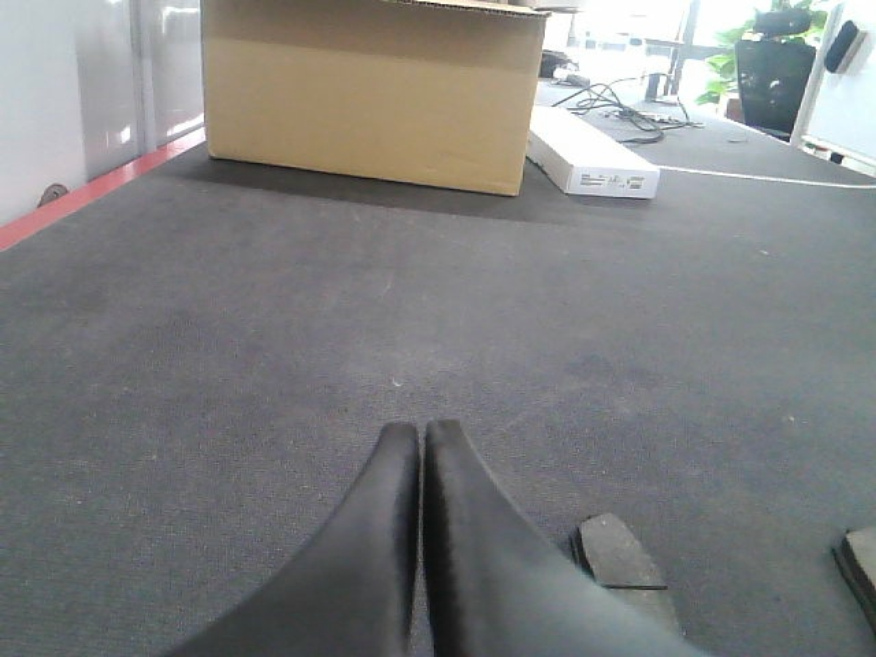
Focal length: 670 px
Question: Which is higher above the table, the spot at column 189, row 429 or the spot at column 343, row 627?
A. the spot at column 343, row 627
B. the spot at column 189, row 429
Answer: A

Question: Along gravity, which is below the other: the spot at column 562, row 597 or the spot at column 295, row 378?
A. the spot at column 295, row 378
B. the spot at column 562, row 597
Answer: A

